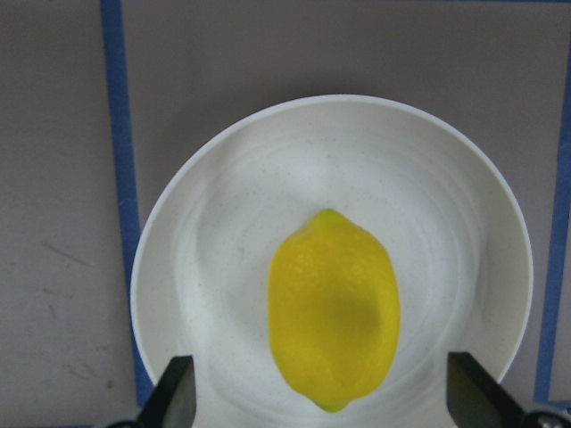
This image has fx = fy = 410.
Q1. Output the position of the lemon minus the position of the fingertips, along camera axes x right, y up, z forward, in meters.
A1. [0.007, 0.020, 0.007]

